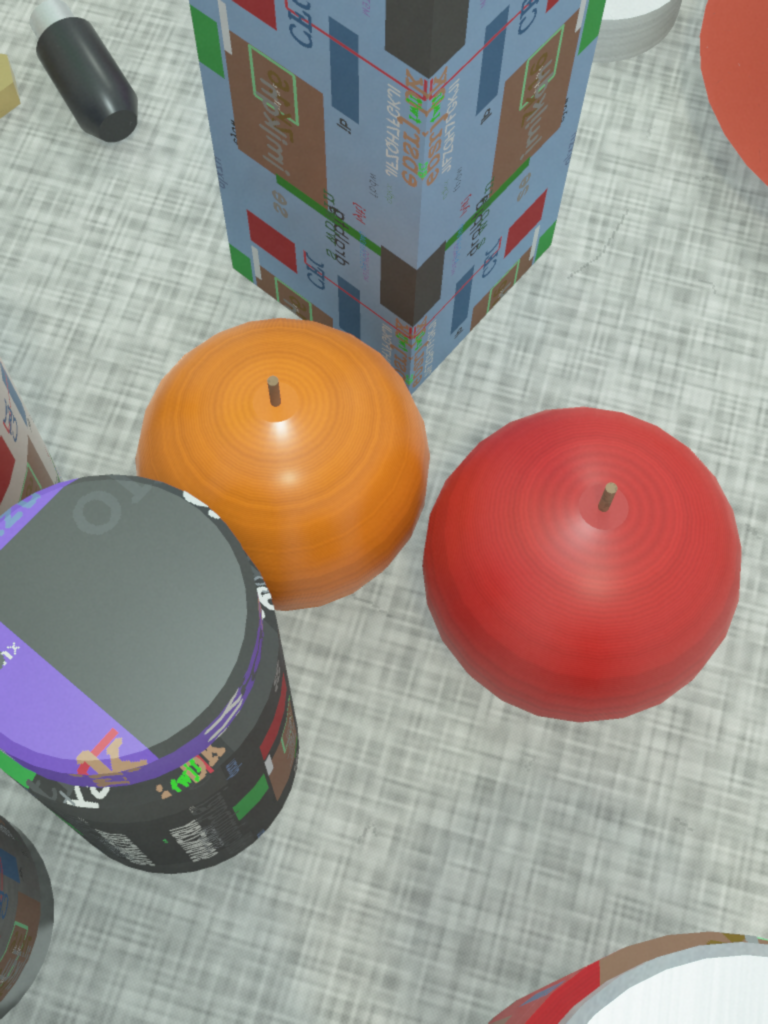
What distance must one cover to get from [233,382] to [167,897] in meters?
0.13

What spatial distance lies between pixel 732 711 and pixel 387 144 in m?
0.17

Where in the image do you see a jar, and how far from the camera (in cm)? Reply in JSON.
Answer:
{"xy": [142, 673], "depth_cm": 23.1}

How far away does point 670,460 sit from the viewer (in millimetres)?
301

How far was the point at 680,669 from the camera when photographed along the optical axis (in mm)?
299

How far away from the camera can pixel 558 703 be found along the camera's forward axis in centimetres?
30.2

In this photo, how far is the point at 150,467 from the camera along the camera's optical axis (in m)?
0.31

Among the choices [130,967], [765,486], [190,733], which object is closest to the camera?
[190,733]

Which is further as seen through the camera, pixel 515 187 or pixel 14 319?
pixel 14 319

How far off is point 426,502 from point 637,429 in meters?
0.08

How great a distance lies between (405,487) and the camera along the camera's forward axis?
31.4cm

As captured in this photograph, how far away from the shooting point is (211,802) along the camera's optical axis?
26.3 centimetres

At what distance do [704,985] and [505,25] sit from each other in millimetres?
187

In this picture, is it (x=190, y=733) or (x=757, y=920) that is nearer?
(x=190, y=733)

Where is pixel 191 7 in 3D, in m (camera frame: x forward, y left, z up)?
(0.298, 0.043, 0.113)

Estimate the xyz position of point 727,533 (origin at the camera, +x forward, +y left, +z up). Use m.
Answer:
(0.301, -0.078, -0.005)

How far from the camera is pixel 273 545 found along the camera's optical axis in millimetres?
303

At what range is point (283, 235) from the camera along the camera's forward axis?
35.4 cm
